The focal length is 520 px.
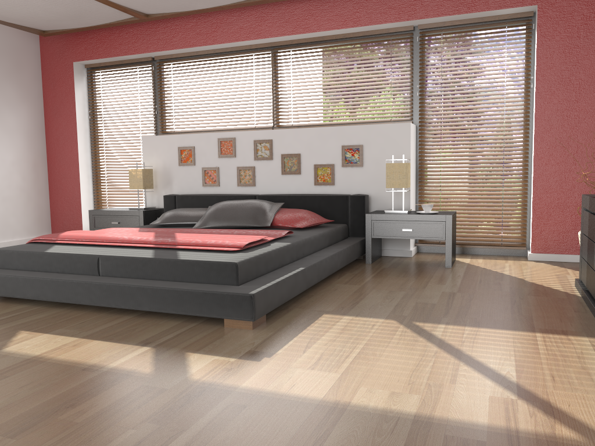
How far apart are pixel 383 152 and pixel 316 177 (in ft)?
2.24

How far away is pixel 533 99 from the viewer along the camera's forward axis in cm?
445

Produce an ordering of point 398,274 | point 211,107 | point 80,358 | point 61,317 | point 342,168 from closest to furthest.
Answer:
point 80,358 → point 61,317 → point 398,274 → point 342,168 → point 211,107

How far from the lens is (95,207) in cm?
631

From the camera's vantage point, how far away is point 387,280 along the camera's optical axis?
366 cm

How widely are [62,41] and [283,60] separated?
2770 mm

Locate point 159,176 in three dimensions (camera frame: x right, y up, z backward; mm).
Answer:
(-1494, 506, -5578)

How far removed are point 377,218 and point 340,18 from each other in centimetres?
195

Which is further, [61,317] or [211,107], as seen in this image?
[211,107]

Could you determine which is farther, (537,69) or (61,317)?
(537,69)

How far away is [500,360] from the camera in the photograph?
2095 millimetres

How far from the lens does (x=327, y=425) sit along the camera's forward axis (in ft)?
5.17

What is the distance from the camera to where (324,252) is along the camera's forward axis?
380cm

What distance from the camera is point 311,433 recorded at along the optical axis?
1531 millimetres

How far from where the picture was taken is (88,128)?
20.4 feet

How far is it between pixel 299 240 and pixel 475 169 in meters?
2.02

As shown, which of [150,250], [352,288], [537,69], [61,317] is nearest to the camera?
[61,317]

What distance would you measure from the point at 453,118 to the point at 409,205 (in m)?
0.92

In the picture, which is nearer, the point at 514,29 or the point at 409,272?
the point at 409,272

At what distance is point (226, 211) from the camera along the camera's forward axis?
4423 mm

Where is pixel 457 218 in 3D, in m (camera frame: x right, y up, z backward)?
(1.48, 0.04, -4.76)

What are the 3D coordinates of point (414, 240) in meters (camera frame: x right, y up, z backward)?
(1.10, -0.17, -4.85)

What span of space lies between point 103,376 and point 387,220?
3.14 metres
